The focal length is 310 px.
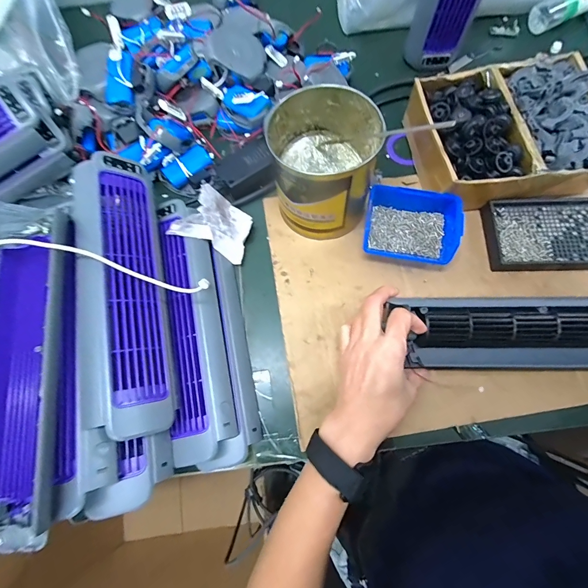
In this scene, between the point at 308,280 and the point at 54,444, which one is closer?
the point at 54,444

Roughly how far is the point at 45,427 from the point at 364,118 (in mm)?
423

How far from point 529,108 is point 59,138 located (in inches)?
23.17

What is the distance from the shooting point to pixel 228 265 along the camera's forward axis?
407 mm

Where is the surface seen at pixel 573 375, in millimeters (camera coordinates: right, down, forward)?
(322, 94, 362)

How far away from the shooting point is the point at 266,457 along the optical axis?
1.139 feet

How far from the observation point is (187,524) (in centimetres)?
89.3

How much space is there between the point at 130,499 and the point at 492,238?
0.479 m

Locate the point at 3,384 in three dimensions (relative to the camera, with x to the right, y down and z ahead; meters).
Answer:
(-0.264, 0.082, 0.284)

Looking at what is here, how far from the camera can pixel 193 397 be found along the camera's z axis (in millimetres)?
322

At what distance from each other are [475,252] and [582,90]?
0.219m

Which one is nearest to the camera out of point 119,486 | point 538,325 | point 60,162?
point 119,486

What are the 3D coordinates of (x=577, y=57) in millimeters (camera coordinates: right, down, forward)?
(356, -297, 394)

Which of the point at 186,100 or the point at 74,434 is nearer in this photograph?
the point at 74,434

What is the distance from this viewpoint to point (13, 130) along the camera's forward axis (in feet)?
1.215

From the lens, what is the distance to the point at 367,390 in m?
0.279

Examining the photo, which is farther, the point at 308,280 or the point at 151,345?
the point at 308,280

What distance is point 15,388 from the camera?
0.292 metres

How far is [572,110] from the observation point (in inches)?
14.76

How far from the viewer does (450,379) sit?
36.2cm

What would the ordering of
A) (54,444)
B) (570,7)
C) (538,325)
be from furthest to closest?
(570,7) → (538,325) → (54,444)

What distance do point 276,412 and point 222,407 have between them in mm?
67

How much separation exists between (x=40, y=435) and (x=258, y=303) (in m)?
0.239
